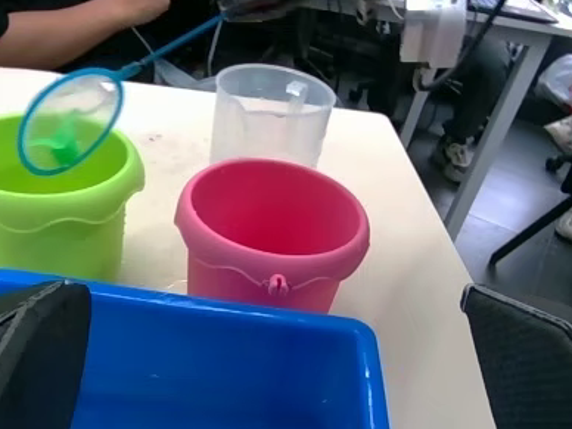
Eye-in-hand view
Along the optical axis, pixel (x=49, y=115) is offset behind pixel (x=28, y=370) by 27.1 centimeters.
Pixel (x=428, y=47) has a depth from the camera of 30.6 centimeters.
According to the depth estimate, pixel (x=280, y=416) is 28.6 centimeters from the camera.
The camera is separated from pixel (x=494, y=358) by 8.8 centimeters.
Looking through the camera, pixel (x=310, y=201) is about 36.1 centimeters away.
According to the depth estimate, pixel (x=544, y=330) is 7.5 centimeters from the camera.
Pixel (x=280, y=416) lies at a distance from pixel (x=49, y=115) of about 21.4 centimeters.
